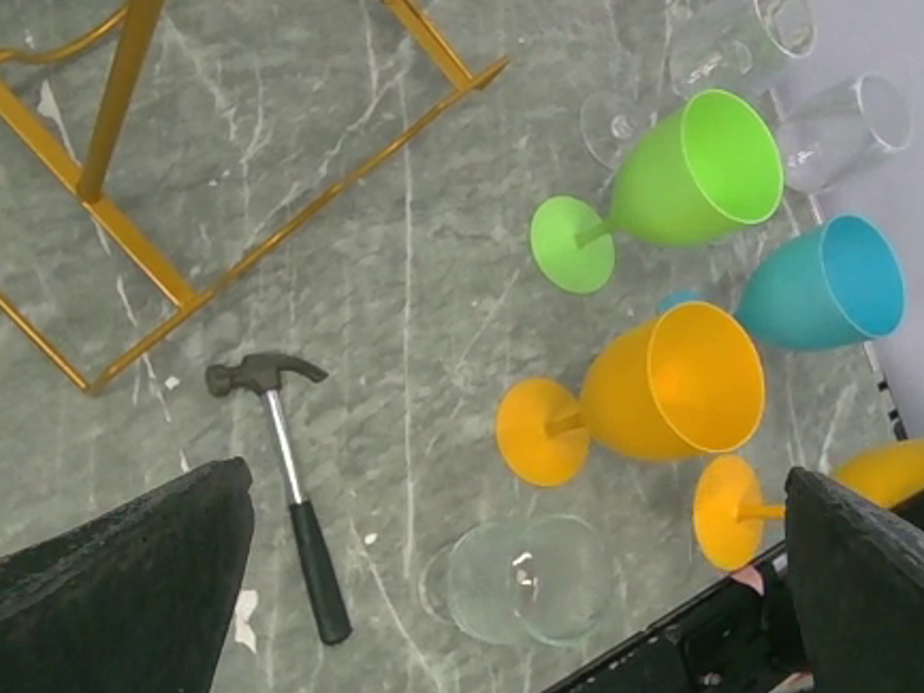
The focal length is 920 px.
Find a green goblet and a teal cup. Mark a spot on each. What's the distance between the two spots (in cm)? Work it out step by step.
Green goblet: at (715, 141), depth ≈ 58.1 cm
Teal cup: at (822, 301), depth ≈ 58.1 cm
Difference in the image plane ≈ 12.1 cm
Depth difference = 58.1 - 58.1 = 0.0 cm
Total distance = √(difference in the image plane² + depth difference²) = √(12.1² + 0.0²) = 12.1 cm
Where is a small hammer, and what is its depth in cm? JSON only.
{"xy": [263, 369], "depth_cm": 51.5}
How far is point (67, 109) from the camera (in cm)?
49.8
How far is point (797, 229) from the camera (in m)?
0.83
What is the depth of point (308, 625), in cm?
51.2
